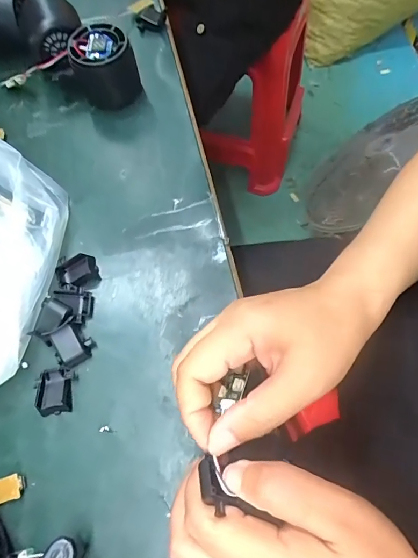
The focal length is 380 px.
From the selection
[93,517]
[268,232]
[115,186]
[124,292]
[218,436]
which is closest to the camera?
[218,436]

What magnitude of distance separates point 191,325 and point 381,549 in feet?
0.585

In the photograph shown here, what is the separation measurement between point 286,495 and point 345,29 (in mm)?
1578

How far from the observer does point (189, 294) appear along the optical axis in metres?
0.308

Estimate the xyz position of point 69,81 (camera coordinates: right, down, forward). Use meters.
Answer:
(-0.136, -0.193, 0.376)

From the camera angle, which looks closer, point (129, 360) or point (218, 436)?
point (218, 436)

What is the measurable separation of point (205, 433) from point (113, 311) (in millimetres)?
137

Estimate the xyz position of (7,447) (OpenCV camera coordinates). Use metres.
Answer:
(-0.143, 0.120, 0.274)

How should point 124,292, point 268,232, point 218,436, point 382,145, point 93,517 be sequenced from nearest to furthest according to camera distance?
point 218,436
point 93,517
point 124,292
point 382,145
point 268,232

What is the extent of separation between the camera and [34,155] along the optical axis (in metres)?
0.368

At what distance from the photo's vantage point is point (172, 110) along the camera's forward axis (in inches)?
14.92

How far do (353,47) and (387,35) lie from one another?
17.1cm

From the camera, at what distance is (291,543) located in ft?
0.576

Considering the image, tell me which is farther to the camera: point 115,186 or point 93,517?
point 115,186

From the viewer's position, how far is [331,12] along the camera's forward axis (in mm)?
1307

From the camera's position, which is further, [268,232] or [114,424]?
[268,232]

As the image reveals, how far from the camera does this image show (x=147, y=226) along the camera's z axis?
0.333 metres

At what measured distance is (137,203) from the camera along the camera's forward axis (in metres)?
0.347

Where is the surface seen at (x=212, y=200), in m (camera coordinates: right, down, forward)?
(0.003, -0.068, 0.331)

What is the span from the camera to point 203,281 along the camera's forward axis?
0.311m

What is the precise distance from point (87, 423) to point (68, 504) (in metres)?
0.052

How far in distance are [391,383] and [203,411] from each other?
179 mm

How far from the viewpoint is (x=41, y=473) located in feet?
0.877
